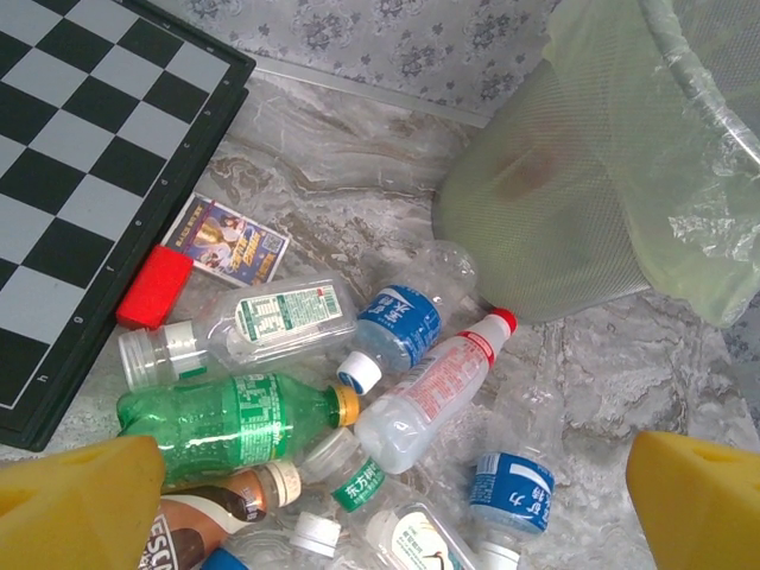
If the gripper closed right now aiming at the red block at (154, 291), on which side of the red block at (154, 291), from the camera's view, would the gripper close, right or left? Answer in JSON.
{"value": "right"}

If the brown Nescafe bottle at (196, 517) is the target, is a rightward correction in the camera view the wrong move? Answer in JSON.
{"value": "yes"}

